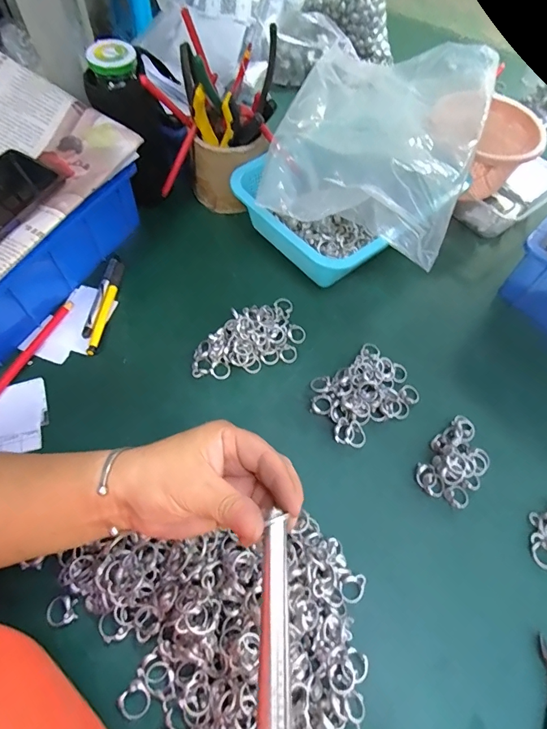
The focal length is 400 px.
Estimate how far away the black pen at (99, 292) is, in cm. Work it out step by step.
Edge pixels: (116, 256), (83, 337)
Real span across the line of sight: about 10.0 cm
Span in the image = sqrt((116 - 83)^2 + (337 - 256)^2) = 87 px
Distance = focal length * real span / span in the image = 400 * 10.0 / 87 = 46.0 cm
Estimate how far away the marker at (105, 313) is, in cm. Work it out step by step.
Edge pixels: (117, 259), (93, 355)
Real span across the line of sight: about 11.2 cm
Span in the image = sqrt((117 - 93)^2 + (355 - 259)^2) = 99 px
Distance = focal length * real span / span in the image = 400 * 11.2 / 99 = 45.3 cm
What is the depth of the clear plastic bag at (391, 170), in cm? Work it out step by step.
Edge pixels: (486, 45), (406, 256)
Real span across the line of sight: about 26.7 cm
Span in the image = sqrt((486 - 406)^2 + (256 - 45)^2) = 226 px
Distance = focal length * real span / span in the image = 400 * 26.7 / 226 = 47.3 cm
